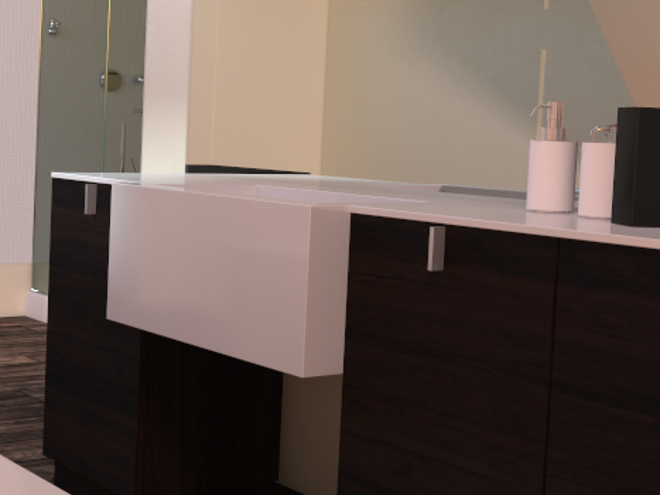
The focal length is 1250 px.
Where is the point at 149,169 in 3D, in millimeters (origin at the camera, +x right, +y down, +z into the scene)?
(-459, -199, 3154)

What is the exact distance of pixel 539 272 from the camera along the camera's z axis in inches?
66.1

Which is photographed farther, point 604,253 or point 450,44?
point 450,44

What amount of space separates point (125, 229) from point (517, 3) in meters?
0.83

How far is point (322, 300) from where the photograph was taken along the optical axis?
1.95 m

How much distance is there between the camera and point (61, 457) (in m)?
2.76

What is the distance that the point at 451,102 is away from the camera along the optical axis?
7.55 feet

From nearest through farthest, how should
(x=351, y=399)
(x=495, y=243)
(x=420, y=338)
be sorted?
(x=495, y=243) < (x=420, y=338) < (x=351, y=399)

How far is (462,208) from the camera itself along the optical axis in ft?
6.56

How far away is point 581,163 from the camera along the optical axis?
1.90m

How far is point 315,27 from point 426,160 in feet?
1.43

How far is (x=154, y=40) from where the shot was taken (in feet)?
10.2

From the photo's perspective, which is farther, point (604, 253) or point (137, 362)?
point (137, 362)

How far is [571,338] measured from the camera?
164 centimetres

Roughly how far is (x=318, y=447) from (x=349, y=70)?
0.79m

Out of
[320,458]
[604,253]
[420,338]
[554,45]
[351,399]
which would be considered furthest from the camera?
[320,458]

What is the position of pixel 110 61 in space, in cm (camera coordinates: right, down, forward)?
(-95, -81, 538)

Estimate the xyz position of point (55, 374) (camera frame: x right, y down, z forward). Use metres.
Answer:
(-0.61, 0.28, 2.77)

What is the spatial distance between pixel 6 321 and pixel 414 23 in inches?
155

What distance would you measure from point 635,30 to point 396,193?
60 centimetres

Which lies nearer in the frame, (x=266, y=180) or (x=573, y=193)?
(x=573, y=193)

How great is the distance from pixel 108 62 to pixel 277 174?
2.90 m

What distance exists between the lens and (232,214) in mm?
2079
